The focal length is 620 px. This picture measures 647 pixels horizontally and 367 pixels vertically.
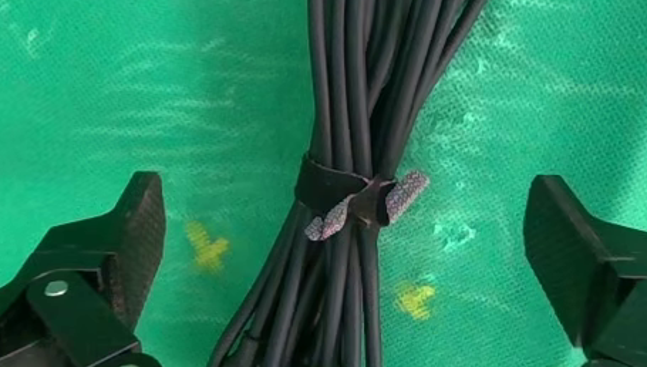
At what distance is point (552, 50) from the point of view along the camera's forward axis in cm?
16.1

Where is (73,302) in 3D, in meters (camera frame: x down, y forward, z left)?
(0.020, 0.105, 0.043)

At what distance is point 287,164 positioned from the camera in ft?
0.569

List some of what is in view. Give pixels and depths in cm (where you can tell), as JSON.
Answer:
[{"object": "data cable", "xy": [391, 67]}, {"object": "small strap", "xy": [363, 198], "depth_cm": 15.1}]

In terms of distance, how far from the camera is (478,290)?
18.3 centimetres

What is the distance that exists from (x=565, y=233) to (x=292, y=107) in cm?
7.6

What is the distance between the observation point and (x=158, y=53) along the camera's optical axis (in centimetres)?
16.5

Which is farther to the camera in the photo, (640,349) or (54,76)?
(54,76)

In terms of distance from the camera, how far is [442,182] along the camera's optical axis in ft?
0.568

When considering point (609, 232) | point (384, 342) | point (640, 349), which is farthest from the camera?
point (384, 342)

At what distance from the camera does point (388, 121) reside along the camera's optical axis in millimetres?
151

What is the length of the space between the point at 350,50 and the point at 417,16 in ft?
0.058

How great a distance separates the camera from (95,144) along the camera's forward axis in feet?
0.569

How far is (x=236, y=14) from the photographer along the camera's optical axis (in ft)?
0.530

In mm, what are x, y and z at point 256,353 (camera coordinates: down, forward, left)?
(47, 172, 18)

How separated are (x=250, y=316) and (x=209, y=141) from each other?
5.0cm

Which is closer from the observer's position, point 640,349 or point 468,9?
point 640,349

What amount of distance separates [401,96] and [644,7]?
68 mm
